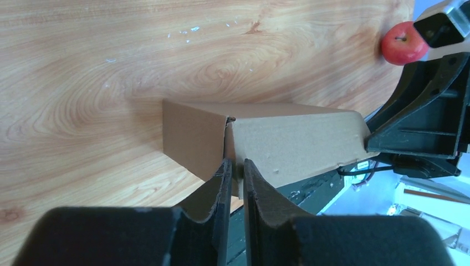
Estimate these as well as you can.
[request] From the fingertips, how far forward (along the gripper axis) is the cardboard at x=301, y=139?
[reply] approx. 3.3 centimeters
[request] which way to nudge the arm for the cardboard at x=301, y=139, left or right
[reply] right
